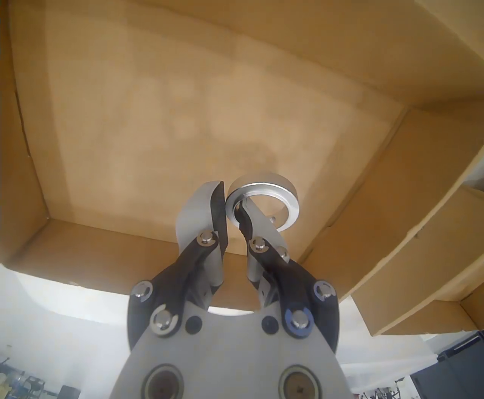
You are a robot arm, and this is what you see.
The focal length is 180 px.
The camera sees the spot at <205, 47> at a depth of 11.6 centimeters.
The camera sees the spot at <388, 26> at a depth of 7.5 centimeters.
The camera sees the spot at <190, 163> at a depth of 15.8 centimeters.
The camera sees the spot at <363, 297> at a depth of 25.3 centimeters.
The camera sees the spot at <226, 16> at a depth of 10.2 centimeters.
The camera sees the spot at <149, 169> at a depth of 15.9 centimeters.
